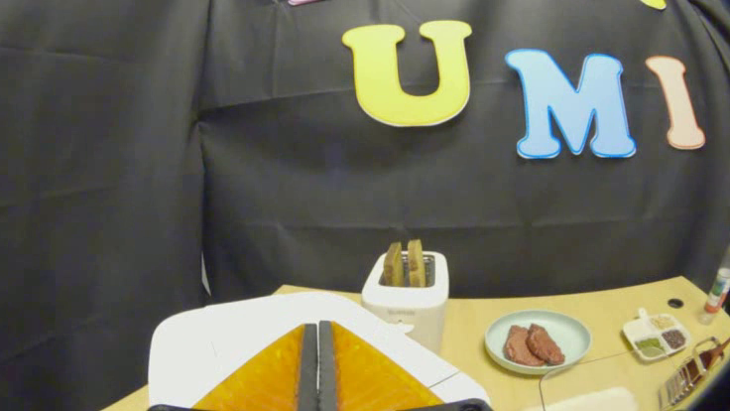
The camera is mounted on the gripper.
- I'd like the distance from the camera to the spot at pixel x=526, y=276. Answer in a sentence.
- Along the camera's viewing axis, the spot at pixel x=526, y=276 is 75.5cm out.
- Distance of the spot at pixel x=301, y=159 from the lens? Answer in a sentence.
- The range from the camera to the spot at pixel x=301, y=159 is 86.4cm.
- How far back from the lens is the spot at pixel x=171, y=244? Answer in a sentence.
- The spot at pixel x=171, y=244 has a depth from the camera of 85.9cm.
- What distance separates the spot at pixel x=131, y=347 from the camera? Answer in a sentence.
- The camera sees the spot at pixel x=131, y=347 at a depth of 68.4cm.
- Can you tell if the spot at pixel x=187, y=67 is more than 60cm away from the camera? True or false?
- true
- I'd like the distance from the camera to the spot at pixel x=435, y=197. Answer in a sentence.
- The spot at pixel x=435, y=197 appears at a camera distance of 79.6cm.
